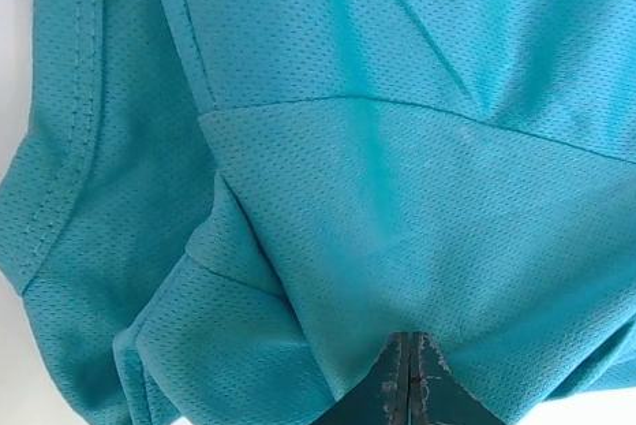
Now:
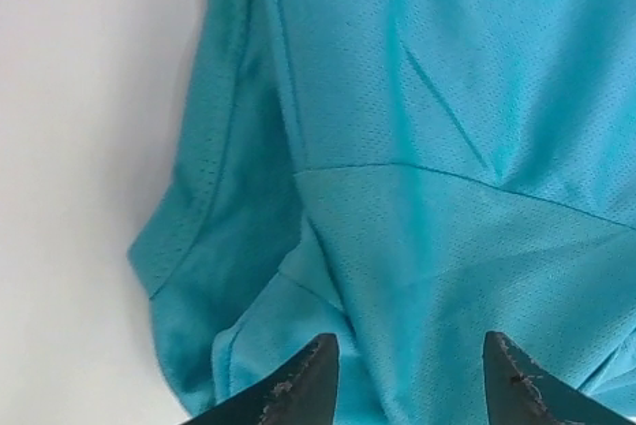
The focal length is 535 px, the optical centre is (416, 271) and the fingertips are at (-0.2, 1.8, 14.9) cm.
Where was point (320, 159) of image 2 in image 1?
[230, 94]
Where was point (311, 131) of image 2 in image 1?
[215, 53]
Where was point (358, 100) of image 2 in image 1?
[279, 3]
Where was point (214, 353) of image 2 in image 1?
[118, 358]
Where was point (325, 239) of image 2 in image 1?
[248, 207]
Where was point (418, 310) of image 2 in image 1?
[382, 285]
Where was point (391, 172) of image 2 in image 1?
[335, 109]
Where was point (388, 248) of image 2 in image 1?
[337, 210]
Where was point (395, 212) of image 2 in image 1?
[344, 163]
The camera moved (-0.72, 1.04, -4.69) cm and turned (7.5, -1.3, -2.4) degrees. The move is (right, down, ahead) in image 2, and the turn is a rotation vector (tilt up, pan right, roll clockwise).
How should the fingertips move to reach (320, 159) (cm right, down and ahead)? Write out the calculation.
Match in image 1: (230, 94)
Lens distortion: small
Without the rotation = (230, 94) rotated by (-7.5, 1.3, 2.4) degrees = (255, 163)
Shift in x = 255 - 320 = -65 px
Pixels from centre = 255 - 416 = -161 px
Depth = (focal length × move right - pixels from centre × move ahead) / shift = (535 × (-0.72) - (-161) × (-4.69)) / (-65) = (-385.2 - 755.09) / (-65) = -1140.29 / (-65) = 17.5 cm
Right of the camera = (x - centre x) × depth / focal length = (320 - 416) × 17.5 / 535 = -3.1 cm
Down from the camera = (y - centre y) × depth / focal length = (159 - 271) × 17.5 / 535 = -3.7 cm
Offset = (right, down, depth) - fingertips = (-3.1, -3.7, 17.5) - (-0.2, 1.8, 14.9) = (-2.9, -5.5, 2.6) cm
Is that point where the fingertips would close? no
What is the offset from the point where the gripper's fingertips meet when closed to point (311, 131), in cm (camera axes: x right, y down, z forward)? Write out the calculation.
Match in image 1: (215, 53)
Lens distortion: small
Without the rotation = (215, 53) rotated by (-7.5, 1.3, 2.4) degrees = (244, 125)
Shift in x = 244 - 311 = -67 px
Pixels from centre = 244 - 416 = -172 px
Depth = (focal length × move right - pixels from centre × move ahead) / shift = (535 × (-0.72) - (-172) × (-4.69)) / (-67) = (-385.2 - 806.68) / (-67) = -1191.88 / (-67) = 17.8 cm
Right of the camera = (x - centre x) × depth / focal length = (311 - 416) × 17.8 / 535 = -3.5 cm
Down from the camera = (y - centre y) × depth / focal length = (131 - 271) × 17.8 / 535 = -4.7 cm
Offset = (right, down, depth) - fingertips = (-3.5, -4.7, 17.8) - (-0.2, 1.8, 14.9) = (-3.3, -6.5, 2.9) cm
Is that point where the fingertips would close? no
